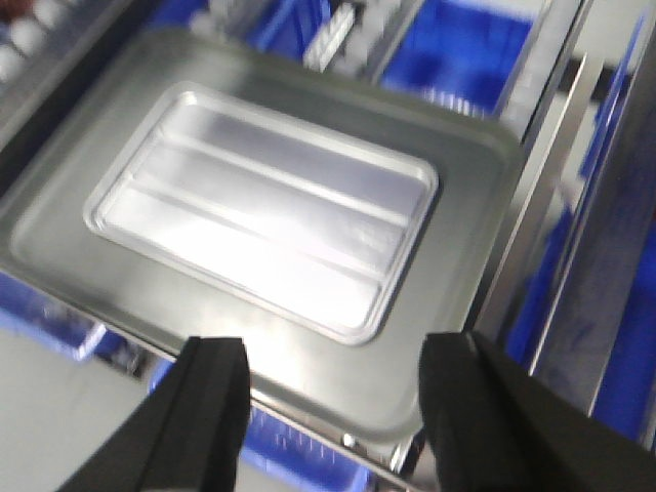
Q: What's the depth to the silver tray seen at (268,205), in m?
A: 0.372 m
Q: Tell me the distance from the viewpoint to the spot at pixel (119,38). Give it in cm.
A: 48.8 cm
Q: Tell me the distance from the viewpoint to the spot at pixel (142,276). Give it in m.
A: 0.355 m
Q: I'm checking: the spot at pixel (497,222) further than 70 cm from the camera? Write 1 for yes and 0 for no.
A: 0
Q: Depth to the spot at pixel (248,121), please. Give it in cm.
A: 40.7 cm
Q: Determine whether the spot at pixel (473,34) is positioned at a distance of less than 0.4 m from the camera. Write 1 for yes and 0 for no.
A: 0
